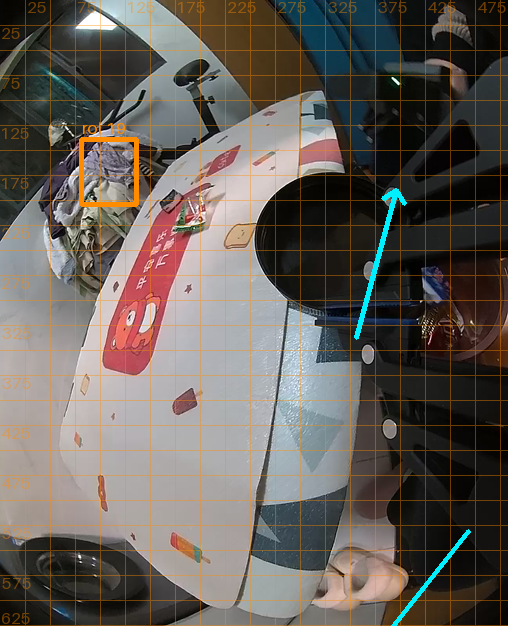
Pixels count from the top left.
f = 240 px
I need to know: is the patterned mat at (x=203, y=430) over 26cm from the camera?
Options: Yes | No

No

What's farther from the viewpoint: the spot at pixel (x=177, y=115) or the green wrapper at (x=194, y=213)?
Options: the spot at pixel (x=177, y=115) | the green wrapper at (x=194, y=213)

the spot at pixel (x=177, y=115)

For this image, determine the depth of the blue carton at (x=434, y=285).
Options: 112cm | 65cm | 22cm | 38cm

38cm

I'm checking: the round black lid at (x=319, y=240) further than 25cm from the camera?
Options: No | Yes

No

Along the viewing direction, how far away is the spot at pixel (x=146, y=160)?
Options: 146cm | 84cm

84cm

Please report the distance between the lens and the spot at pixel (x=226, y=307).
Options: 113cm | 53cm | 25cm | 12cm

25cm

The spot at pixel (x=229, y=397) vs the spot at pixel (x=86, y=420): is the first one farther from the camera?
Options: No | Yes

No

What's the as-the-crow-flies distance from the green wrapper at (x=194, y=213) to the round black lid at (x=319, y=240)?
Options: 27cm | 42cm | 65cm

27cm

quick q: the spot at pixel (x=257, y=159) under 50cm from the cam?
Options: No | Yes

Yes

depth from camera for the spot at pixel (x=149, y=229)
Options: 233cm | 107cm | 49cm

49cm

